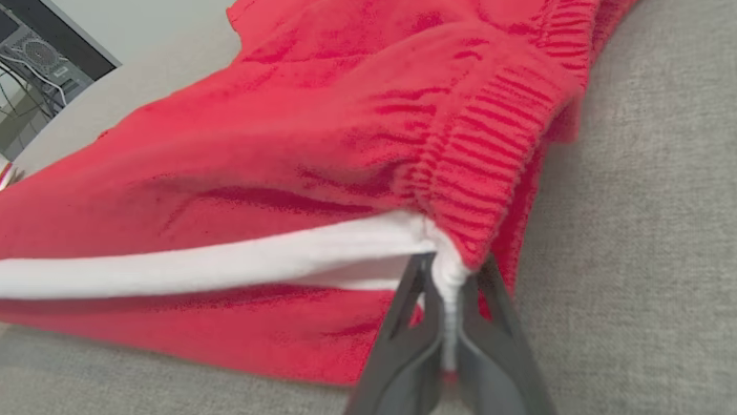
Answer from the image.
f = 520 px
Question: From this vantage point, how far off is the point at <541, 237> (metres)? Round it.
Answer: The camera is 0.13 m from the point at <541, 237>.

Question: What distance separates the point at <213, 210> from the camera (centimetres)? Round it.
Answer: It's 15 cm away.

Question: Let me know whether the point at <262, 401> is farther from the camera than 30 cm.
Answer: No

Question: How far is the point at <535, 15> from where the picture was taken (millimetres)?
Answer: About 150 mm.

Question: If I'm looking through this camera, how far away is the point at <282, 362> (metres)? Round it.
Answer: Close to 0.15 m.

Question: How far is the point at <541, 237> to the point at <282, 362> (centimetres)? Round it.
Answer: approx 8 cm

